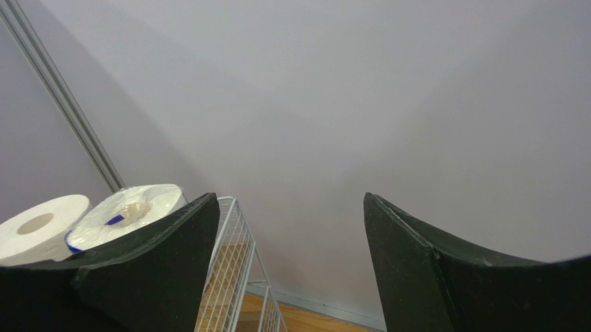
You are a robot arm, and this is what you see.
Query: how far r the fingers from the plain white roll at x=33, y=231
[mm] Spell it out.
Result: Three hundred thirty-two millimetres.
